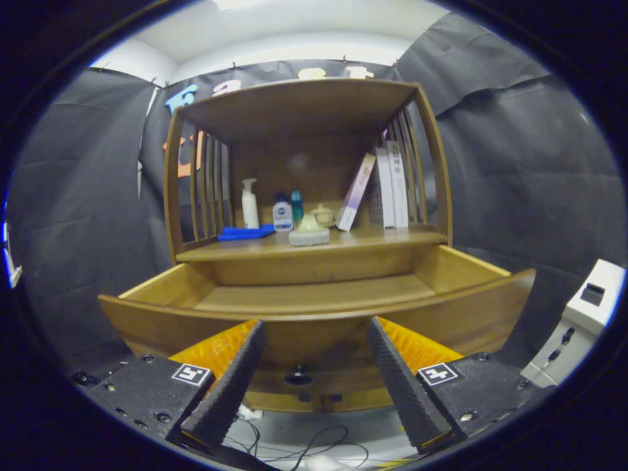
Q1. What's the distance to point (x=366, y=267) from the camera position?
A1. 43.7 centimeters

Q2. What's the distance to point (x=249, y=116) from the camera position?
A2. 44.4 centimeters

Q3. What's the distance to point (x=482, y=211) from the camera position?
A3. 66.1 centimeters

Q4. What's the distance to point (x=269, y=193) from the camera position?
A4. 66.8 centimeters

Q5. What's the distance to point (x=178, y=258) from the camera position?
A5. 35.0 centimeters

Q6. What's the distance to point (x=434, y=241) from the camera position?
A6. 33.0 centimeters

